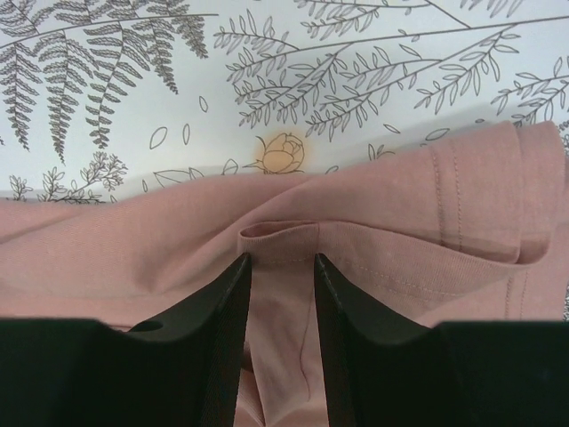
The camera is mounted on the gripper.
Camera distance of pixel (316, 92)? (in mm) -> ~139 millimetres
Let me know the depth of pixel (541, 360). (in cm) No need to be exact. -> ~3 centimetres
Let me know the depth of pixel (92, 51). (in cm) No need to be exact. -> ~14 centimetres
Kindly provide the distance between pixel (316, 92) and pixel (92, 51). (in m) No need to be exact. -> ~0.09 metres
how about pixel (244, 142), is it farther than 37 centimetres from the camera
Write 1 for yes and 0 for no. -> 0
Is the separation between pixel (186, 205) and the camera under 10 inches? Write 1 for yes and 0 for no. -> 1
